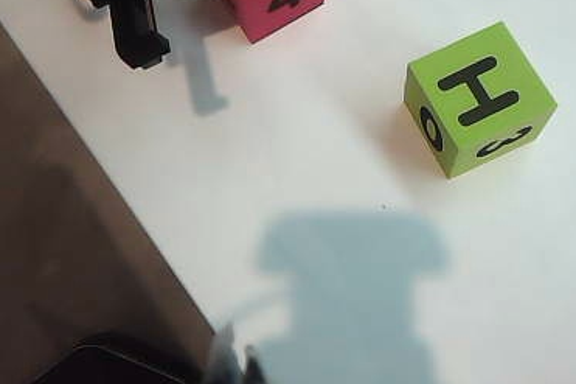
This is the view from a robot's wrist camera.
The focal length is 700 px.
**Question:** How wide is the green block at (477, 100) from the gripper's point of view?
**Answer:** Approximately 6.2 cm.

